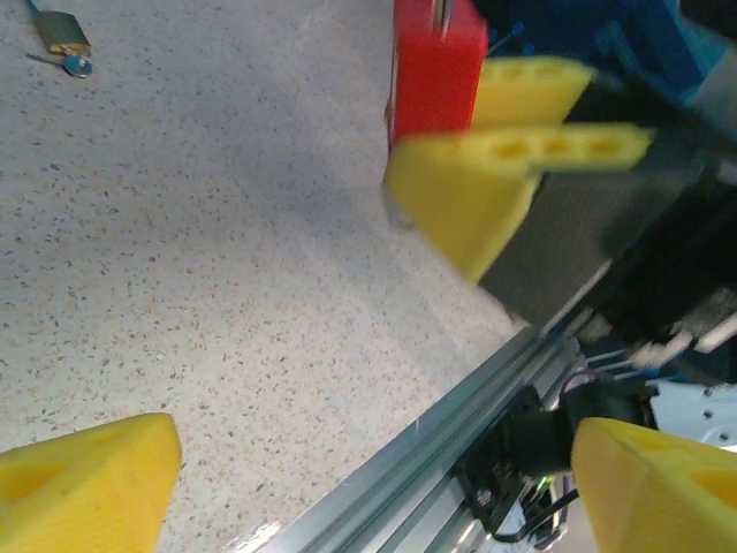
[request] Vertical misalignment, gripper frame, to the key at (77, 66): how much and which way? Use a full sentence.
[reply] On the wrist cam picture, the key at (77, 66) is away from where the fingers aim, vertically, by 0.063 m up.
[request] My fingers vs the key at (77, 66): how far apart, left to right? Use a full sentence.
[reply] Measured sideways from the fingers, the position of the key at (77, 66) is 0.193 m left.
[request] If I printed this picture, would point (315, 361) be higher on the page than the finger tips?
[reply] Yes.
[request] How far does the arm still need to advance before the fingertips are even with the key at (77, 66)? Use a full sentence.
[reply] To be level with the key at (77, 66), the gripper must still advance 0.245 m.
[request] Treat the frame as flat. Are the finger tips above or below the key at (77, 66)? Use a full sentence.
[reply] In the frame, the finger tips are below the key at (77, 66).
